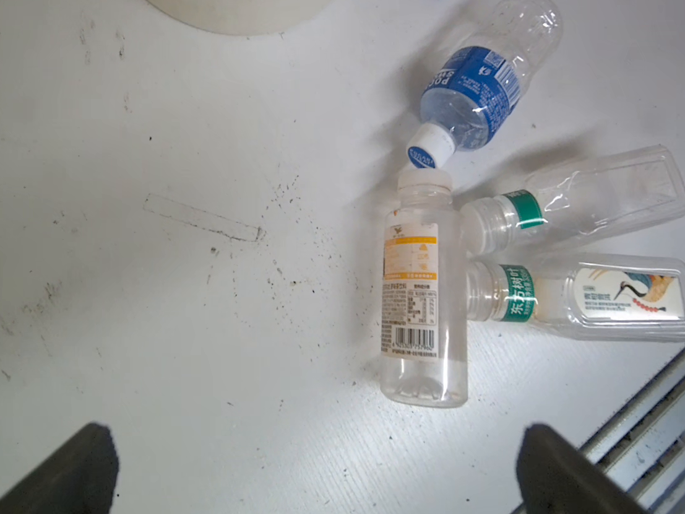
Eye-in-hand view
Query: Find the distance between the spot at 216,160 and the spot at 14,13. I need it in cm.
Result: ~18.2cm
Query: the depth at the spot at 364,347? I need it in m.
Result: Maybe 0.319m.
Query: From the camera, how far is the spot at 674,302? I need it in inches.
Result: About 12.1in from the camera.
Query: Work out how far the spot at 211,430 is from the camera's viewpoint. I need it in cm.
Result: Estimated at 28.8cm.
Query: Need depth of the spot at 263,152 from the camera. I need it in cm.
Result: I'd say 31.5cm.
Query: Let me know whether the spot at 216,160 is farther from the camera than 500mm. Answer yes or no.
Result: No.
